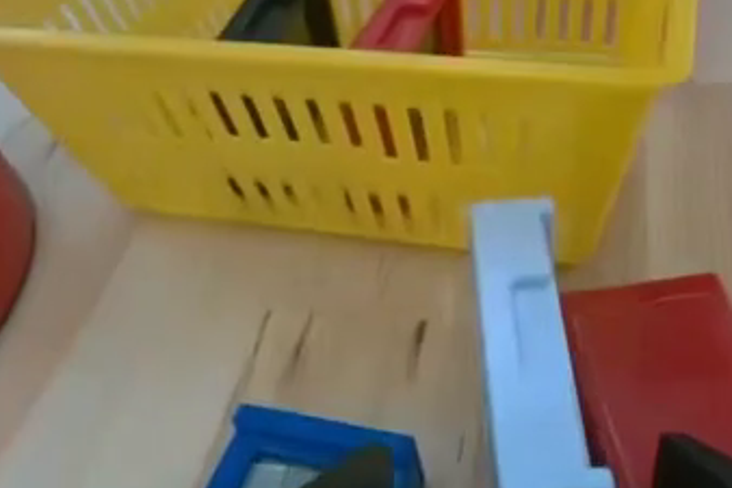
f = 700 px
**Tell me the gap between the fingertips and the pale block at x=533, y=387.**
around 1.3 centimeters

